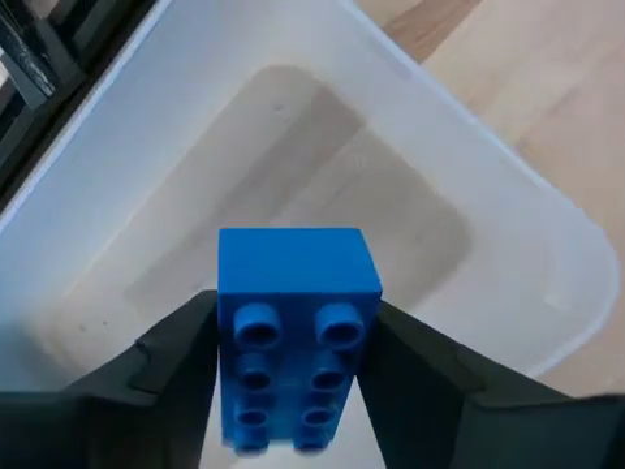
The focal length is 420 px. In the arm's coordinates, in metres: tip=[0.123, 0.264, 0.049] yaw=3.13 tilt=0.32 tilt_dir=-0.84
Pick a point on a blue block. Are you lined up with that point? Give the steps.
Blue block: pixel (296, 326)
Spot straight below the gripper: (290, 312)
Error right in the image ≈ 0.004 m
Error up in the image ≈ 0.004 m
Image right, in the arm's axes = (cos(yaw), sin(yaw)) = (cos(3.13), sin(3.13)) = (-1.000, 0.012)
Image up, in the arm's axes = (-sin(yaw), cos(yaw)) = (-0.012, -1.000)
Move = error right * image right + error up * image up = 0.004 * (-1.000, 0.012) + 0.004 * (-0.012, -1.000) = (-0.004, -0.004) m
Goal = tip + move = (0.123, 0.264) + (-0.004, -0.004) = (0.119, 0.260) m
Length of the move = sqrt((-0.004)^2 + (-0.004)^2) = 0.006 m
Lined up (within 0.02 m)? 0.006 < 0.02, so yes
